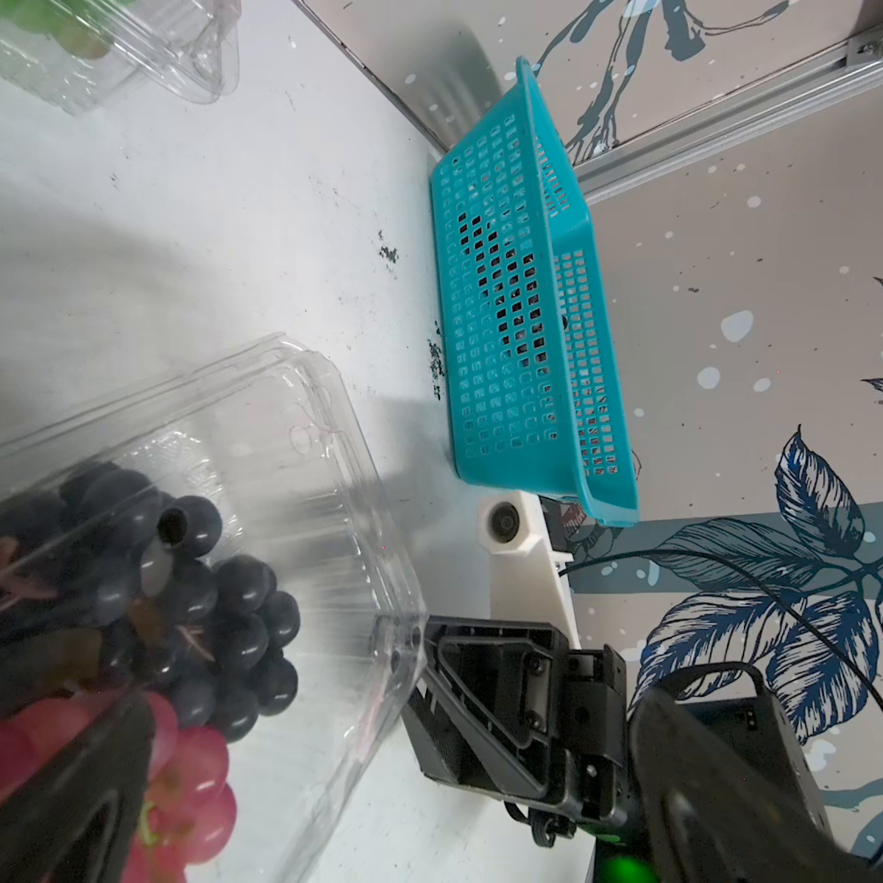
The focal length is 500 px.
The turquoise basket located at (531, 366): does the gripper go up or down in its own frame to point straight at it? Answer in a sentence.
For pointing at the turquoise basket located at (531, 366), the required vertical shift in gripper coordinates is down.
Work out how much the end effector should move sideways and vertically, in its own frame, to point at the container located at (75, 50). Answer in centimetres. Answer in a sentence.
The sideways and vertical offset from the gripper's axis to the container located at (75, 50) is 9.9 cm to the left and 11.8 cm up.
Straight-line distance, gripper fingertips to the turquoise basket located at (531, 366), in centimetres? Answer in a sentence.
The gap from the gripper tips to the turquoise basket located at (531, 366) is around 29.7 cm.
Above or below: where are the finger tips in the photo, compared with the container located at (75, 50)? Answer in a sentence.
In the photo, the finger tips are below the container located at (75, 50).
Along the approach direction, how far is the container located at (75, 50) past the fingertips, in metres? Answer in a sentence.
Along the gripper's pointing direction, the container located at (75, 50) lies ahead of the fingertips by 0.128 m.
